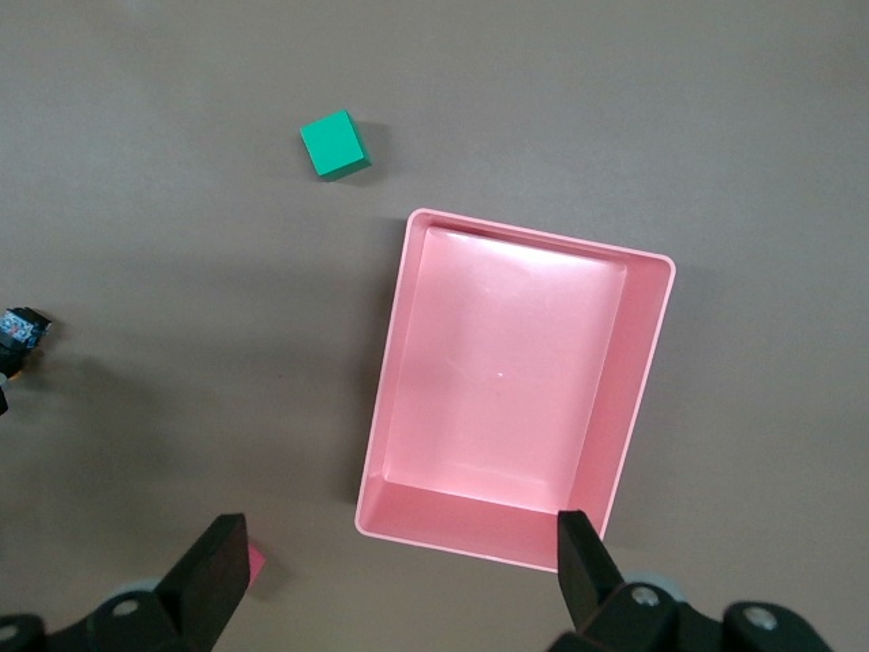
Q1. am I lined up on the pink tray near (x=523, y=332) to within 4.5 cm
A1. no

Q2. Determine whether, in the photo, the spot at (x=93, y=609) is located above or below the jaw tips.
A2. The spot at (x=93, y=609) appears below the jaw tips in the photo.

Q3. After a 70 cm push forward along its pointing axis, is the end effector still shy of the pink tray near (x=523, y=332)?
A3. no

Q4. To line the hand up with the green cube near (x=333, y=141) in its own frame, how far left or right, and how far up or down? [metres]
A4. It's 0.086 m to the left and 0.198 m up in the gripper's frame.

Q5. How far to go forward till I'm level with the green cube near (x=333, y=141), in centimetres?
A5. Still 36.8 cm.

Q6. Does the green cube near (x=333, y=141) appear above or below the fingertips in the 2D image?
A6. The green cube near (x=333, y=141) appears above the fingertips in the 2D image.

